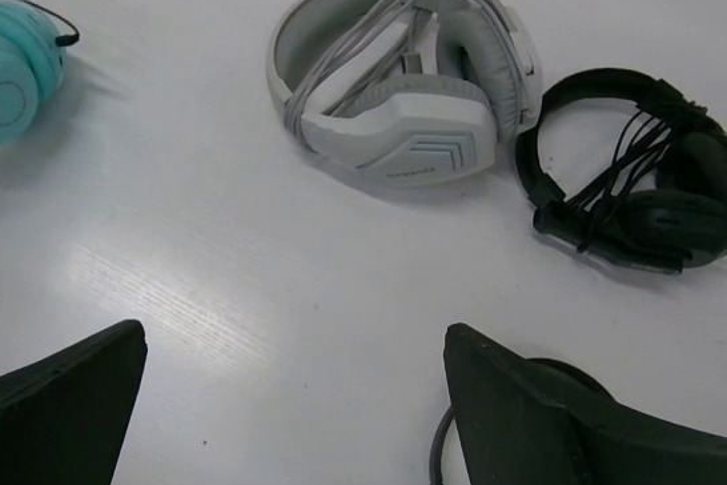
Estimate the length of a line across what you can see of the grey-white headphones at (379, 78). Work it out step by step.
True size ≈ 20.3 cm
Endpoints: (269, 86), (540, 68)
Size in pixels = √((540 − 269)² + (86 − 68)²) = 272 px
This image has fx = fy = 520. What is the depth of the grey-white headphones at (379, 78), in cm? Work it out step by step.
Depth = focal length × true size ÷ size in pixels = 520 × 20.3 ÷ 272 = 38.8 cm
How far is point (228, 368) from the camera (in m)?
0.401
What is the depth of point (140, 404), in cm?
39.1
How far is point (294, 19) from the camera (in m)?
0.446
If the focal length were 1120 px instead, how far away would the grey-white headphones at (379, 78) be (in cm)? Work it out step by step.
Depth = focal length × true size ÷ size in pixels = 1120 × 20.3 ÷ 272 = 83.6 cm
